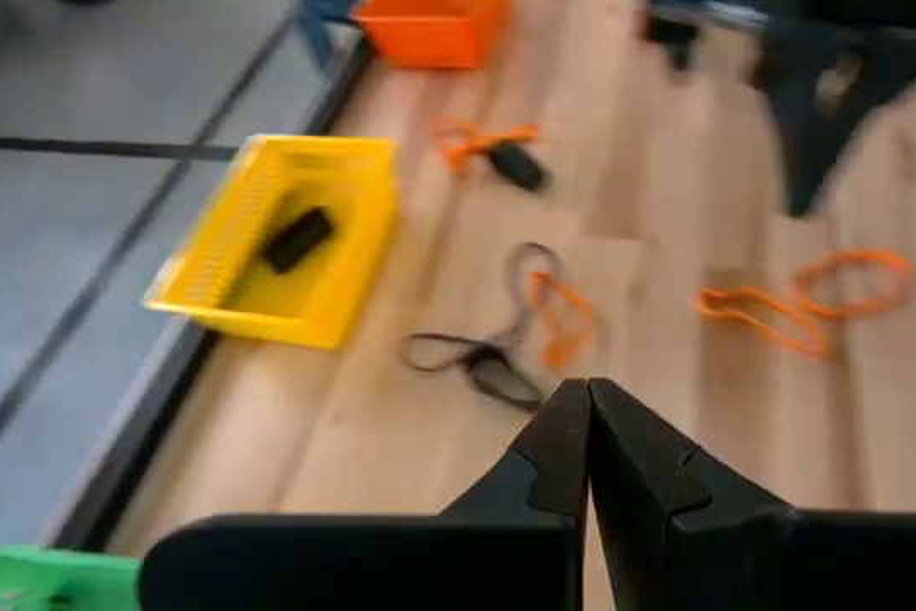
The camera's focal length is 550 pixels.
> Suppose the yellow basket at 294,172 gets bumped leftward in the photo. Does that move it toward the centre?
No.
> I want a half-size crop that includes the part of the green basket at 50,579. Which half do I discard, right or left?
Right.
